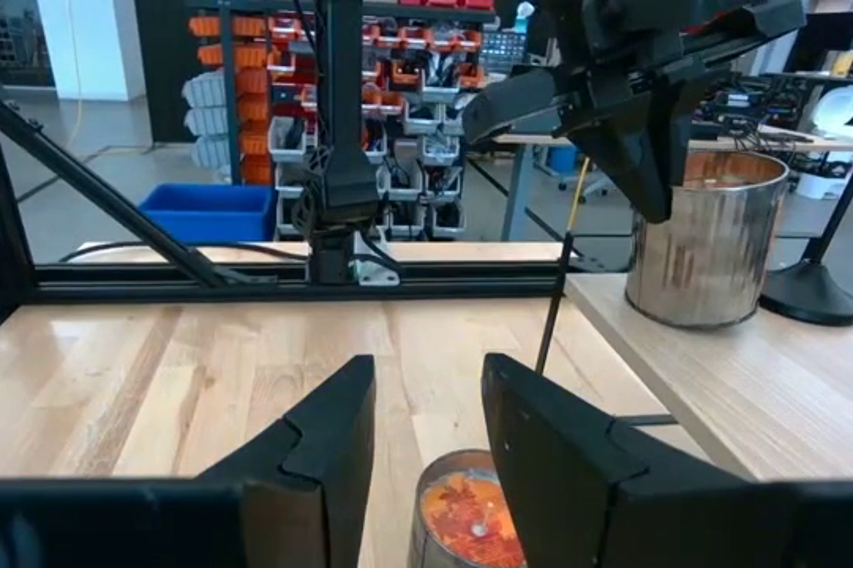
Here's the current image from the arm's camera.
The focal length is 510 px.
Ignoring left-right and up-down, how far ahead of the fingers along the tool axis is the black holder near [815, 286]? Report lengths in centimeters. 22.9 centimeters.
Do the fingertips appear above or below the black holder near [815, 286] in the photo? Below.
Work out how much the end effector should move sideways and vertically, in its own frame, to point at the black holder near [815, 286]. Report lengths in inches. Right 11.4 inches, then down 2.6 inches.
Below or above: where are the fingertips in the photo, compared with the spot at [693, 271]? Below.
